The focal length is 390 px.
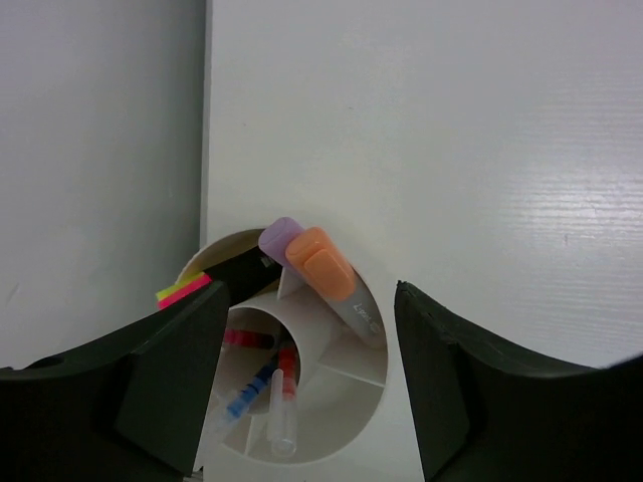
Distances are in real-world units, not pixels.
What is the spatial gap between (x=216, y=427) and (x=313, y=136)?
221 mm

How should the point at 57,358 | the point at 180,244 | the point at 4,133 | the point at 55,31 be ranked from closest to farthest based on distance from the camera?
the point at 57,358 < the point at 4,133 < the point at 55,31 < the point at 180,244

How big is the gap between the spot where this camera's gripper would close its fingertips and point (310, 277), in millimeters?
50

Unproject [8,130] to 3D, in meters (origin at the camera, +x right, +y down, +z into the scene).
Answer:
(-0.221, -0.078, 0.272)

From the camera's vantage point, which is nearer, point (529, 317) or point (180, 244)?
point (529, 317)

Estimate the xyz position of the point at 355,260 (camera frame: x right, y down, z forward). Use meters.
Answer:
(0.024, 0.015, 0.314)

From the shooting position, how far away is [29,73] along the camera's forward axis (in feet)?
0.925

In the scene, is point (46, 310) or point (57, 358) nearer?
point (57, 358)

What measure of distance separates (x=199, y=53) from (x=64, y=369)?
1.265 feet

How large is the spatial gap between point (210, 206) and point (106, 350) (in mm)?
276

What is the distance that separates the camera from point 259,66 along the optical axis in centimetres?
33.0

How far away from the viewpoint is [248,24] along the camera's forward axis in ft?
1.088

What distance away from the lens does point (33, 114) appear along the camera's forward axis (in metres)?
0.286

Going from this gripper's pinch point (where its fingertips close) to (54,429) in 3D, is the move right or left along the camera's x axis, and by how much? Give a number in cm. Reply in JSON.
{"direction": "left", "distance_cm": 3.3}

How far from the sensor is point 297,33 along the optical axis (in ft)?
1.050

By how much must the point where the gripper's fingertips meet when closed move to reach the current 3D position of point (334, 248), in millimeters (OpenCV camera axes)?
(11, -15, 51)

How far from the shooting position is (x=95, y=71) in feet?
1.078

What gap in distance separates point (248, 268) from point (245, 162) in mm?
129

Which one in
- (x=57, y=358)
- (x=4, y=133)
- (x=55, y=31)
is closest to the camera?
(x=57, y=358)

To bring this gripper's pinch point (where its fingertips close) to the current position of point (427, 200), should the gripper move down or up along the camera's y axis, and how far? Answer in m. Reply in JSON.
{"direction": "up", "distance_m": 0.050}

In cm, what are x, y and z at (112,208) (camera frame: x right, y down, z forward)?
(-19.3, -3.0, 35.3)

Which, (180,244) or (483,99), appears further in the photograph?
(180,244)

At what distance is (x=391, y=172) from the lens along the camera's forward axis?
0.304 metres

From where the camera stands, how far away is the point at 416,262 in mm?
301

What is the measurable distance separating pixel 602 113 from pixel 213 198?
30.2cm

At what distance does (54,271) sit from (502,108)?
36.4 centimetres

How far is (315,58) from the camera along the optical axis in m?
0.317
